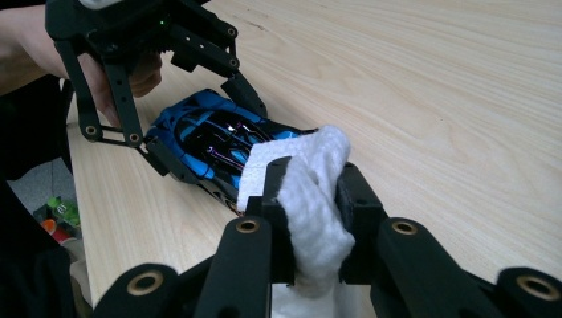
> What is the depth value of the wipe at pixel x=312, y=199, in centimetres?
The wipe at pixel x=312, y=199 sits about 8 cm away.
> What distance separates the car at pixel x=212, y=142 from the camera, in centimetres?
Close to 20 cm.
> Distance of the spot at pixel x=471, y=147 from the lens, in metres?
The camera is 0.18 m from the spot at pixel x=471, y=147.
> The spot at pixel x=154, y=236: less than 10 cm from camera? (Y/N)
N
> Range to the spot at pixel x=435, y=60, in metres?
Depth: 0.25 m.
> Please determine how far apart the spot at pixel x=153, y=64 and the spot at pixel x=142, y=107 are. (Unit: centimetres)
11 cm or so.
